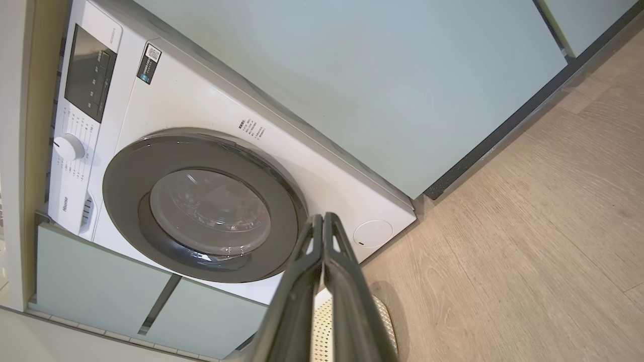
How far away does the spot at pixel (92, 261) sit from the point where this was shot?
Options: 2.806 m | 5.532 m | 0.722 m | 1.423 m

0.722 m

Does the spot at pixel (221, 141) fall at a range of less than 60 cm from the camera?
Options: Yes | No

Yes

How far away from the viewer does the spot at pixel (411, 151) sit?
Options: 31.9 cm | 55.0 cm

55.0 cm

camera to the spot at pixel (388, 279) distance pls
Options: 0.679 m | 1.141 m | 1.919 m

0.679 m

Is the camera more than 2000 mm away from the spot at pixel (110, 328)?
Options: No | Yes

No

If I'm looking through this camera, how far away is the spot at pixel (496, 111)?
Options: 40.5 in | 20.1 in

20.1 in

